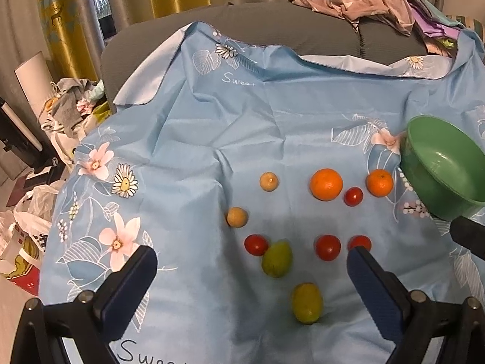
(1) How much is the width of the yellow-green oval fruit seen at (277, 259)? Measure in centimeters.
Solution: 3.2 centimetres
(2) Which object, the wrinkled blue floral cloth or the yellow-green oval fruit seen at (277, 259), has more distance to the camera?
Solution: the wrinkled blue floral cloth
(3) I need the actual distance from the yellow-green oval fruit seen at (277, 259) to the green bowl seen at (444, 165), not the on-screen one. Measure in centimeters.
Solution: 38.3 centimetres
